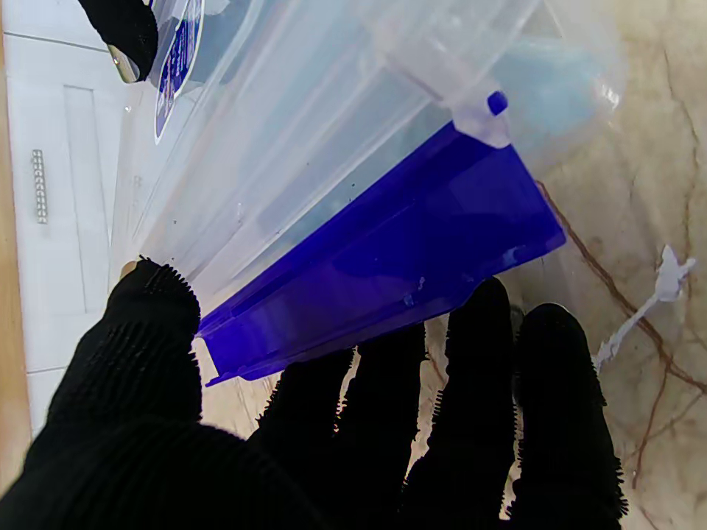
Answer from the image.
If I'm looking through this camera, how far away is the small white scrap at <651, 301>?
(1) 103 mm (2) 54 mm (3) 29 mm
1
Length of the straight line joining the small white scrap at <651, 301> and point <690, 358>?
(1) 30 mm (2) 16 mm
2
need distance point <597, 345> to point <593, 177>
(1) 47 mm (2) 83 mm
1
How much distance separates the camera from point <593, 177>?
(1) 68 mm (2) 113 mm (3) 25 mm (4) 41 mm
2
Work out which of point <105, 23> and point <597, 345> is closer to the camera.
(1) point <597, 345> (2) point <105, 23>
1
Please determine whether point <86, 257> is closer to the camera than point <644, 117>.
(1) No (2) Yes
1
